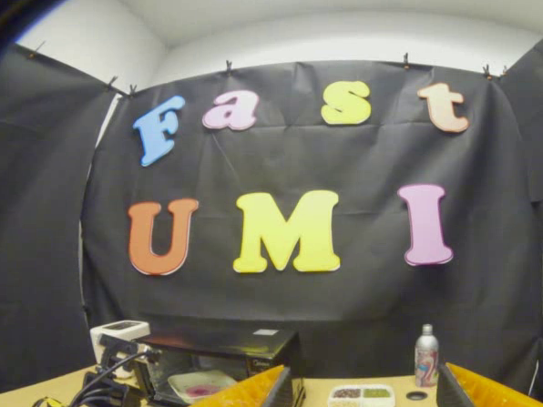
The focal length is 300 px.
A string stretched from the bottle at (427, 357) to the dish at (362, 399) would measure 20.9 centimetres.
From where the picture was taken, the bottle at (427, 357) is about 55.2 centimetres away.
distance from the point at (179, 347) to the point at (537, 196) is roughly 120.5 centimetres
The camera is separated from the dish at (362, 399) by 51.4 centimetres.
